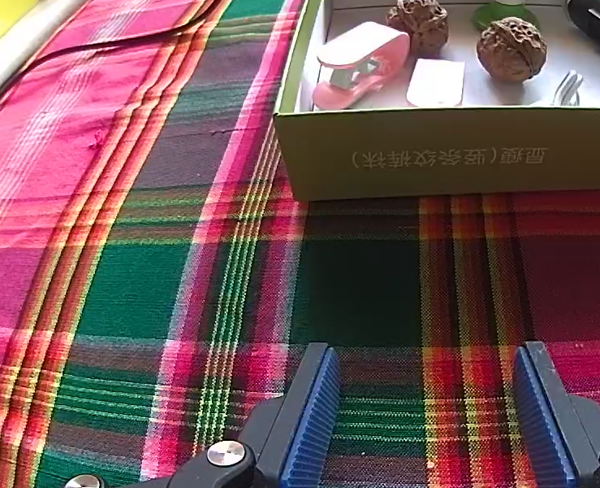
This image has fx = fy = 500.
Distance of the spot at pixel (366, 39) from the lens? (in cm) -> 18.0 cm
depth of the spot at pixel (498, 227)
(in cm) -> 14.6 cm
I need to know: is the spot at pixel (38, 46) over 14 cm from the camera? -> yes
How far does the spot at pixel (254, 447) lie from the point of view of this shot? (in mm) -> 85 mm
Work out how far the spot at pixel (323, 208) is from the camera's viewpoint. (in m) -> 0.164 m
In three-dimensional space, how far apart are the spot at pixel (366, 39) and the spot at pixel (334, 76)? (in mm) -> 22 mm
